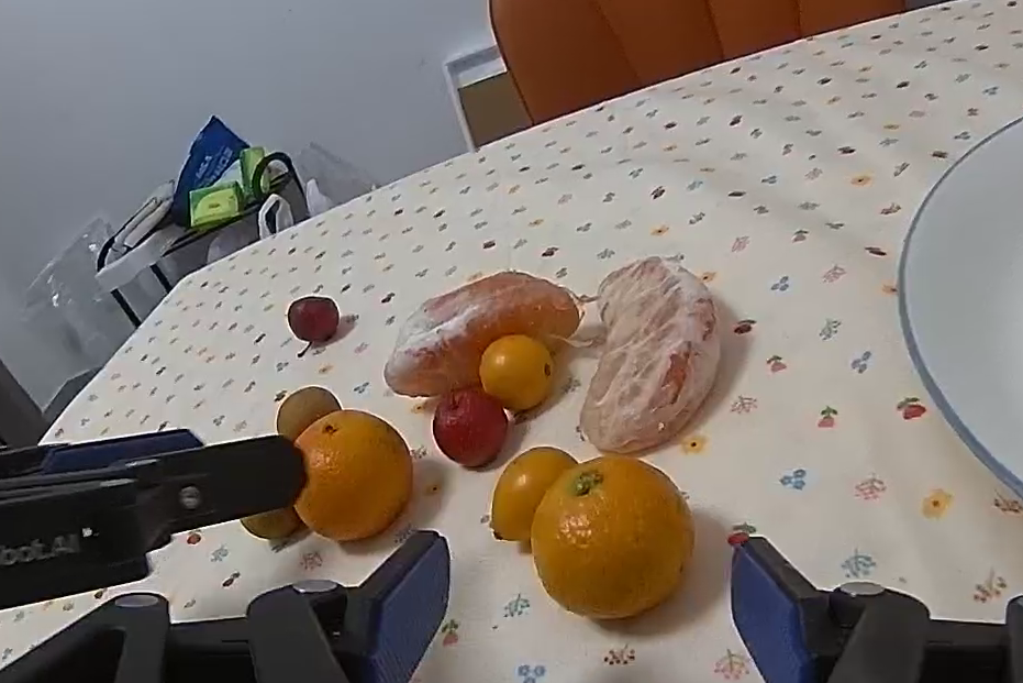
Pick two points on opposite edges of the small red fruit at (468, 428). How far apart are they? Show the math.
Real size ~ 2.4 cm
Edge pixels: (447, 456), (492, 398)
Size in pixels = sqrt((492 - 447)**2 + (456 - 398)**2) = 73 px
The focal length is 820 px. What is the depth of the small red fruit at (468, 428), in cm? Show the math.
Distance = focal length * real size / size in pixels = 820 * 2.4 / 73 = 27.0 cm
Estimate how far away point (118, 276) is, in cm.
196.5
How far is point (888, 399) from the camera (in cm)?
21.2
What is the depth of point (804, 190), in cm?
32.8
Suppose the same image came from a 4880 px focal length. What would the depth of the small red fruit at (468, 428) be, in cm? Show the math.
Distance = focal length * real size / size in pixels = 4880 * 2.4 / 73 = 160.4 cm
